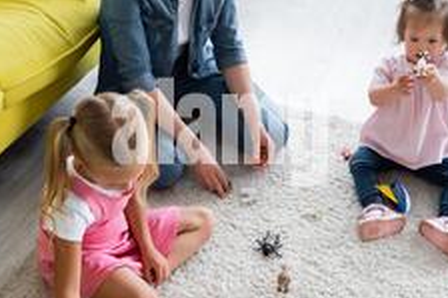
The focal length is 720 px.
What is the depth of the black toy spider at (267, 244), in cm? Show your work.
Opposite edges: (256, 244), (282, 244)
Actual span ≈ 6.2 cm
Span in the image = 282 − 256 = 26 px
Depth = focal length × actual span / span in the image = 720 × 6.2 / 26 = 171.7 cm
